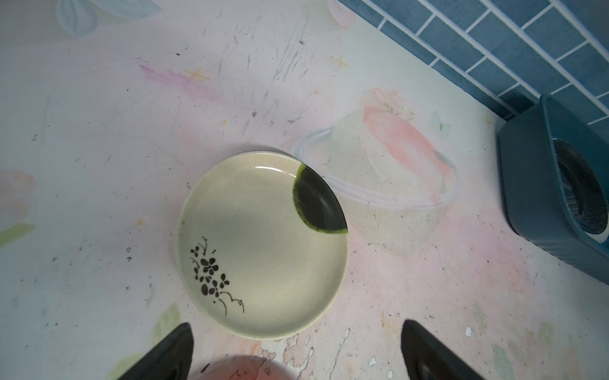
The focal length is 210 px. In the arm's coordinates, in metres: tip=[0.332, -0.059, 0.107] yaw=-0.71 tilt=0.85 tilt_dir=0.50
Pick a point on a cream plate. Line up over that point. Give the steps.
Cream plate: at (263, 243)
Going straight down, the gripper lands at: (250, 307)
Gap right in the image: about 0.010 m
Gap up in the image: about 0.052 m
Image right, in the arm's axes = (cos(yaw), sin(yaw)) = (cos(-0.71), sin(-0.71)) = (0.758, -0.652)
Image up, in the arm's axes = (-sin(yaw), cos(yaw)) = (0.652, 0.758)
Move = gap right * image right + gap up * image up = 0.010 * (0.758, -0.652) + 0.052 * (0.652, 0.758) = (0.041, 0.033) m
Target = tip + move = (0.332, -0.059) + (0.041, 0.033) = (0.373, -0.026) m
Distance to move = sqrt(0.041^2 + 0.033^2) = 0.053 m
Lined up before the move (within 0.02 m)? 0.053 >= 0.02, so no
